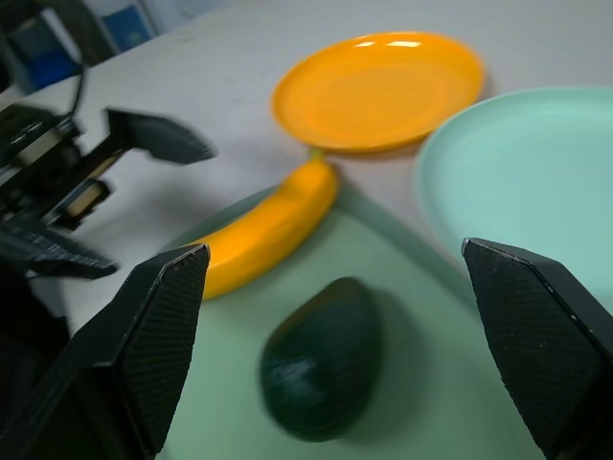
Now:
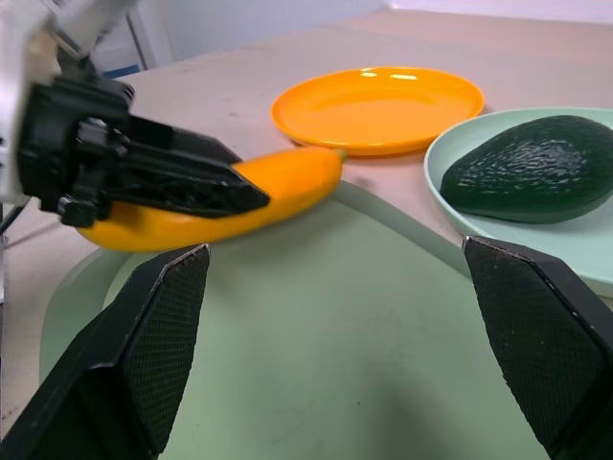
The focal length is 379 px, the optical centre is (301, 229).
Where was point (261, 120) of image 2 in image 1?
[263, 107]
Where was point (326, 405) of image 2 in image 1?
hidden
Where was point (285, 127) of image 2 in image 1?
[287, 124]
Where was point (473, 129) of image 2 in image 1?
[468, 121]
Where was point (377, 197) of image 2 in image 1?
[375, 203]
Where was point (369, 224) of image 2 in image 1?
[367, 235]
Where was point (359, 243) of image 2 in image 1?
[358, 256]
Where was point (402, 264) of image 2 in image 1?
[395, 277]
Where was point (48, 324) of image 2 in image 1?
hidden
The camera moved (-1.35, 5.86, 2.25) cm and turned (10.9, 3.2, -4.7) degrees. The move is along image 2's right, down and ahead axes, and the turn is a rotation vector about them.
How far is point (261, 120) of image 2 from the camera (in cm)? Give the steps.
Match in image 1: (263, 107)
Lens distortion: small
Without the rotation = (263, 107) rotated by (-10.9, -3.2, 4.7) degrees = (250, 179)
Parallax in y = 179 - 120 = 59 px
Pixels from centre = 179 - 229 = -50 px
Depth = (focal length · move down - pixels from centre · move ahead) / parallax = (379 · 5.86 - (-50) · 2.25) / 59 = (2220.94 - (-112.5)) / 59 = 2333.44 / 59 = 39.5 cm
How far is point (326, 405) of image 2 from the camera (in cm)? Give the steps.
Match in image 1: hidden, so can't triangulate
Estimated depth ≈ 14.9 cm
